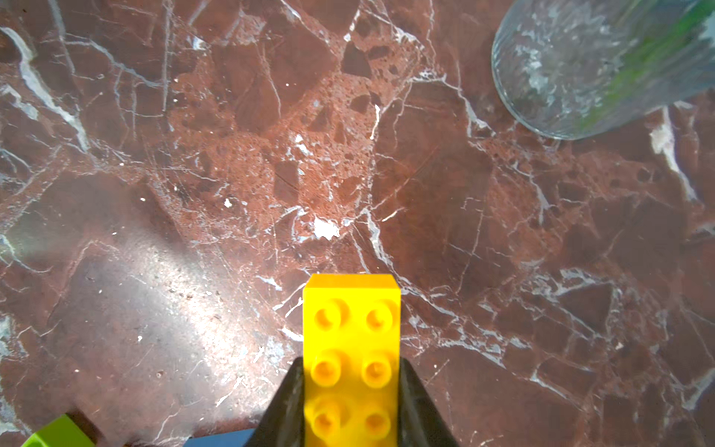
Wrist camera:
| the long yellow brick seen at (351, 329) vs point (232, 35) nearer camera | The long yellow brick seen at (351, 329). |
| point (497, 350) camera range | 20 cm. |
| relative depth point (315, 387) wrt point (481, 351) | -12 cm. |
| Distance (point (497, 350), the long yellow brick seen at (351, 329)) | 18 cm. |
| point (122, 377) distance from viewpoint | 19 cm. |
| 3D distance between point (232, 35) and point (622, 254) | 36 cm. |
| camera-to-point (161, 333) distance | 19 cm. |
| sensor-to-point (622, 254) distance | 21 cm. |
